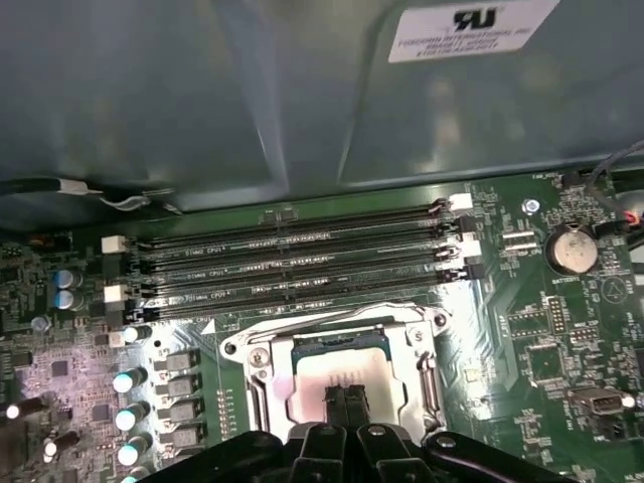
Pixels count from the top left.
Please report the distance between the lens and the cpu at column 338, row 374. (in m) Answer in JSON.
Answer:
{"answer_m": 0.172}
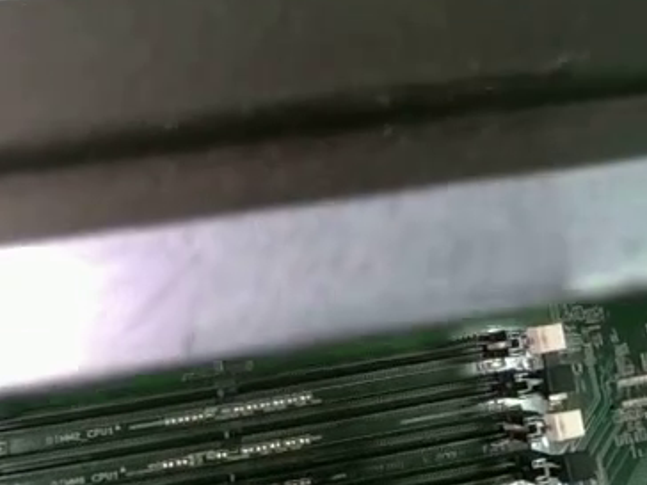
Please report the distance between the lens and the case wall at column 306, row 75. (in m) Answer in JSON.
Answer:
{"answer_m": 0.034}
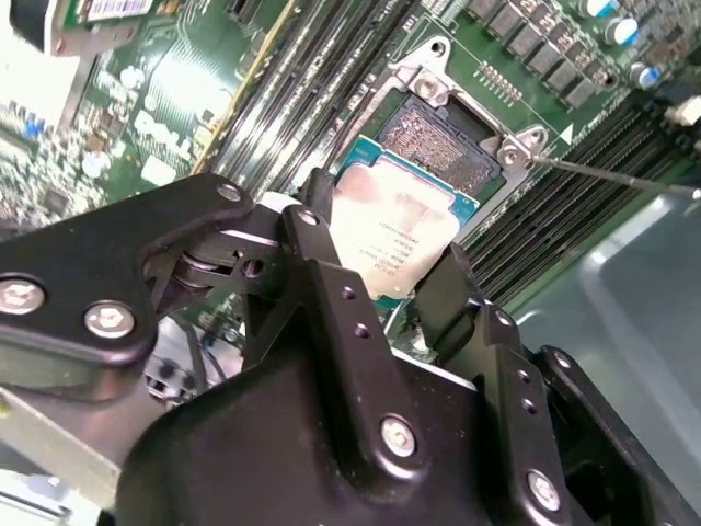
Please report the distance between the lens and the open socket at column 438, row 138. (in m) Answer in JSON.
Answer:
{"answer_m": 0.181}
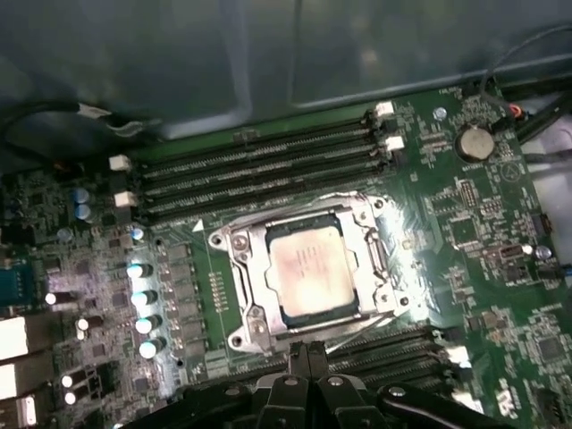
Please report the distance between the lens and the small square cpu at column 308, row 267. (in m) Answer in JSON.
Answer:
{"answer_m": 0.190}
